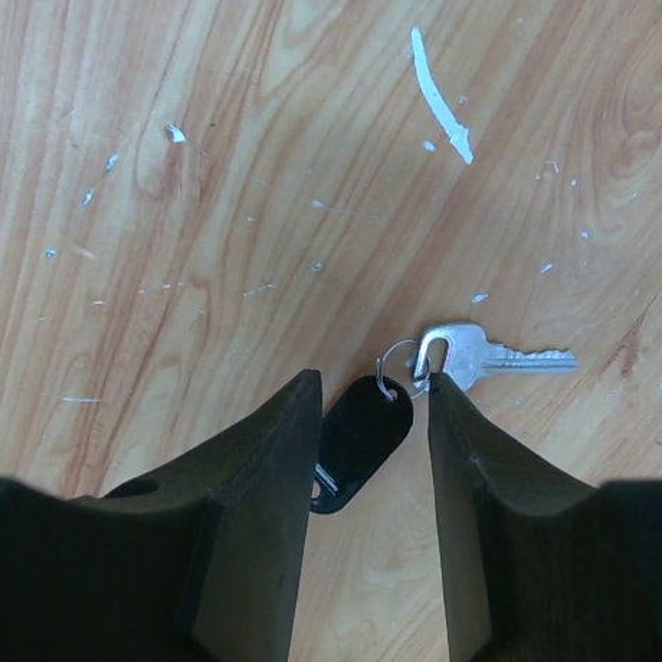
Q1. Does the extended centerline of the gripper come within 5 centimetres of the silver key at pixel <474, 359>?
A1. yep

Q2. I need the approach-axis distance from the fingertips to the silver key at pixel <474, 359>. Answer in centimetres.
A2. 1.7

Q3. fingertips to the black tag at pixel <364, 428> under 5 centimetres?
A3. yep

